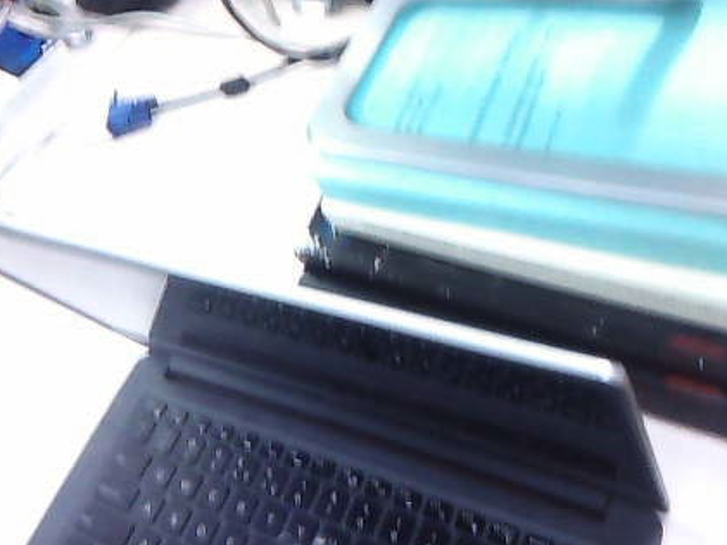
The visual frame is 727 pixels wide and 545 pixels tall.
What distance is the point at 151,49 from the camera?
0.72 meters

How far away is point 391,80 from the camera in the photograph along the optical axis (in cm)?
45.1

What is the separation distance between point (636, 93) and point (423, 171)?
11.3cm

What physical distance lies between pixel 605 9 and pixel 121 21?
497mm

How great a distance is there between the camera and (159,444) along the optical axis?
1.537 ft

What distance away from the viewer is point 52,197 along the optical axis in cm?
64.5

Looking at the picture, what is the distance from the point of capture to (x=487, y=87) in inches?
16.71

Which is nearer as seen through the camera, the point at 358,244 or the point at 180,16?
the point at 358,244

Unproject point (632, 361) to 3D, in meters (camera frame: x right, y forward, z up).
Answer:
(0.133, 0.386, -0.044)

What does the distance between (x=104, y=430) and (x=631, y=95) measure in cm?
36.1

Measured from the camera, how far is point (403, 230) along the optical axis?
16.96 inches

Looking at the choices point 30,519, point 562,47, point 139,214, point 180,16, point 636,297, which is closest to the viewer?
point 636,297

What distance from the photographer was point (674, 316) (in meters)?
0.37

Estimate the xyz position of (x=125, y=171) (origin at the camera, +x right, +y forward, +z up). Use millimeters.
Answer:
(-191, 636, 81)

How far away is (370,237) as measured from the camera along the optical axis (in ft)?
1.49

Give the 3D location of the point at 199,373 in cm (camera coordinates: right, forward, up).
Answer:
(-10.0, 48.4, -6.1)

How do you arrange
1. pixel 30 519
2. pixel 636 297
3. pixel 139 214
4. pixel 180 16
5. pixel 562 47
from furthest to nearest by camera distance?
1. pixel 180 16
2. pixel 139 214
3. pixel 30 519
4. pixel 562 47
5. pixel 636 297

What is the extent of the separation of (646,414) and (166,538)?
10.34 inches

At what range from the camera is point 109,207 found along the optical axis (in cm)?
61.8

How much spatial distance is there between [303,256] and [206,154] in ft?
0.62

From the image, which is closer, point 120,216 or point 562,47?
point 562,47

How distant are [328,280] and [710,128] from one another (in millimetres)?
225

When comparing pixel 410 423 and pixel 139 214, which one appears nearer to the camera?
pixel 410 423
